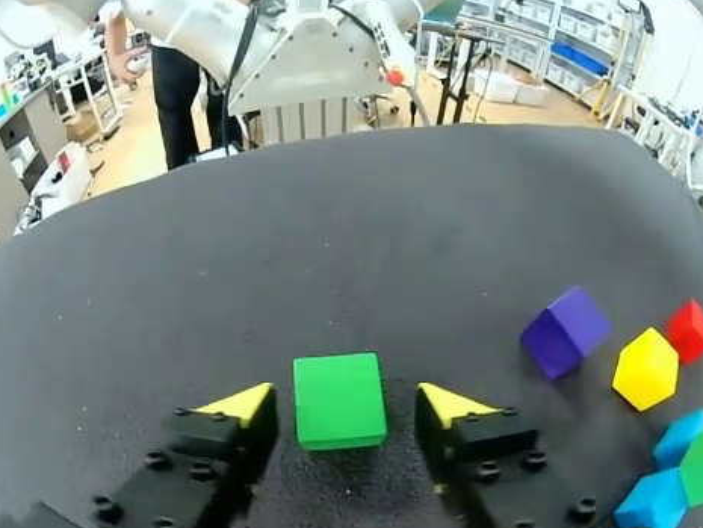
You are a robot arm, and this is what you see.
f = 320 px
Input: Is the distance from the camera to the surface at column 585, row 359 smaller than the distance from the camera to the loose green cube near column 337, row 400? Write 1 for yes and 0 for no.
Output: 0
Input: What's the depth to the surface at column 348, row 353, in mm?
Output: Roughly 141 millimeters from the viewpoint.
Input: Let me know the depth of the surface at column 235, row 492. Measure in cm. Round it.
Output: Somewhere near 6 centimeters.
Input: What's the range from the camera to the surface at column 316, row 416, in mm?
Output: I'd estimate 94 millimeters.
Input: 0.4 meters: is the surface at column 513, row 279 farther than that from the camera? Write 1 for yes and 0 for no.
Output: 0
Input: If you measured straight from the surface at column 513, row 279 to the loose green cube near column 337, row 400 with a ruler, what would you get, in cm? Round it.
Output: Approximately 13 centimeters.
